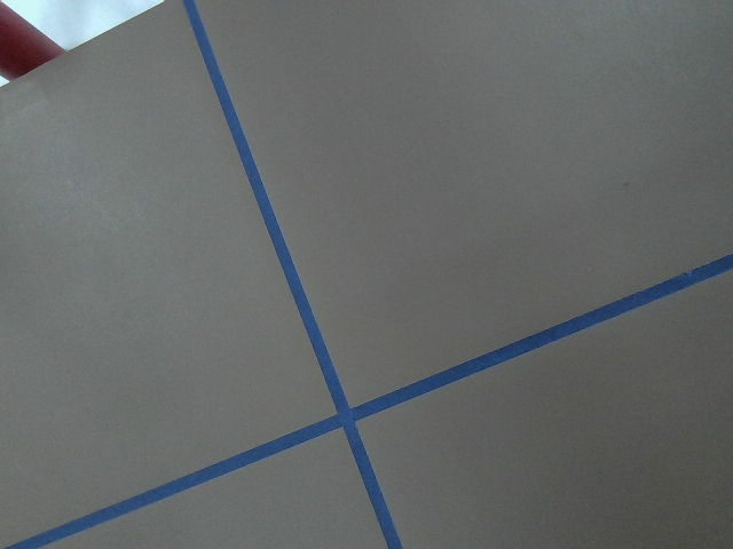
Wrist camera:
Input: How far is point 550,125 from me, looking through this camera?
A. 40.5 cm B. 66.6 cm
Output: A
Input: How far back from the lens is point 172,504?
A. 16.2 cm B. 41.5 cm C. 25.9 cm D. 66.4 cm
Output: B
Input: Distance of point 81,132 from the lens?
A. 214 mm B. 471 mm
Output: B
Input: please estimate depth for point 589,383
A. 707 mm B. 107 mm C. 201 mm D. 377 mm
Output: D
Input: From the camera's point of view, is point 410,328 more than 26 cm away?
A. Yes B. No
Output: A
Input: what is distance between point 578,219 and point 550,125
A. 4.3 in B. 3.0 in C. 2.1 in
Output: B
